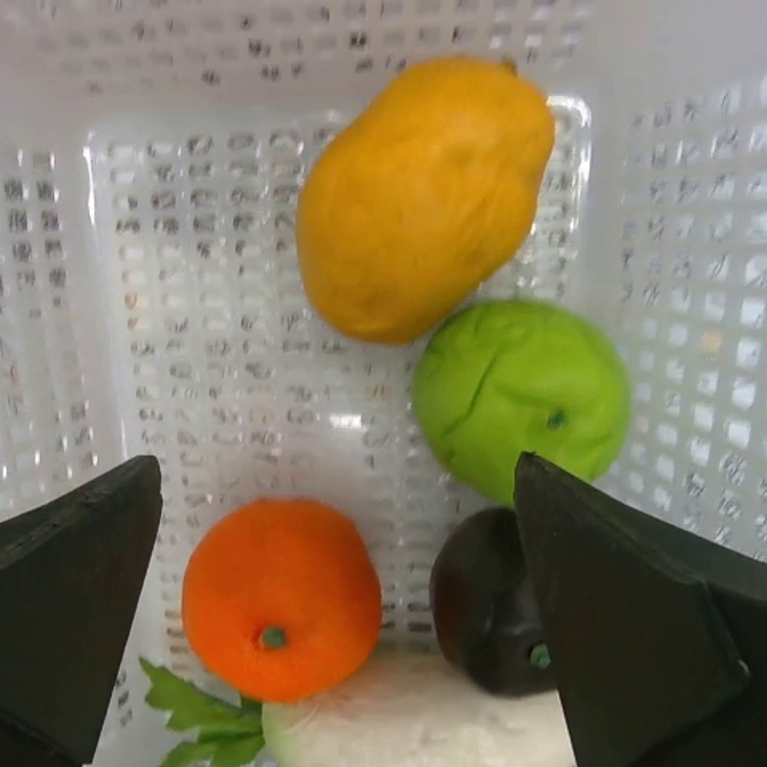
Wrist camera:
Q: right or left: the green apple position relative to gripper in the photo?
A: right
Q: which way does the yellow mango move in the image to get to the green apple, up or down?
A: down
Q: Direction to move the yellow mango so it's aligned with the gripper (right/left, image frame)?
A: left
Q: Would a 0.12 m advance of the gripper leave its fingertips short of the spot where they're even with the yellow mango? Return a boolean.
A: False
